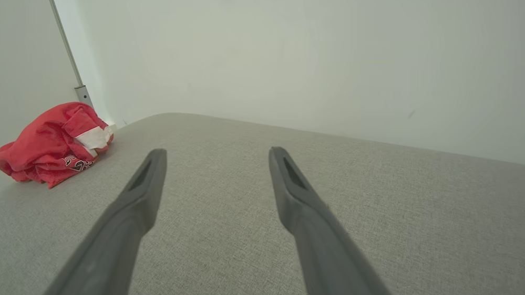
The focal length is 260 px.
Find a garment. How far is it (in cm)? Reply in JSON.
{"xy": [50, 147], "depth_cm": 40.7}
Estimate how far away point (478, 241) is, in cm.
21.0
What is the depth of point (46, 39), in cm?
97.3
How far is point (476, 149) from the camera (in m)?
0.445
